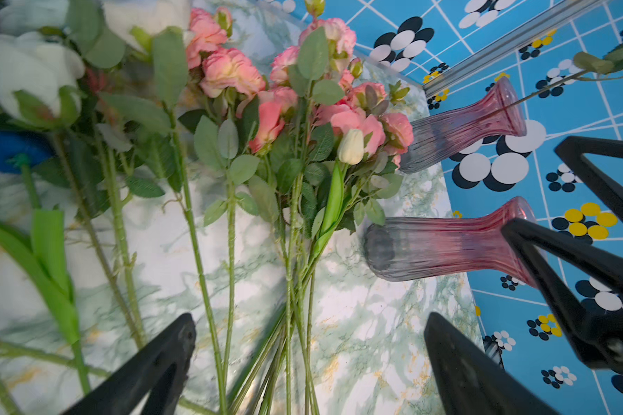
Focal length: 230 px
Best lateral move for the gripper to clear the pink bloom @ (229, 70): right.
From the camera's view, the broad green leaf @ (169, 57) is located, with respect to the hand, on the left.
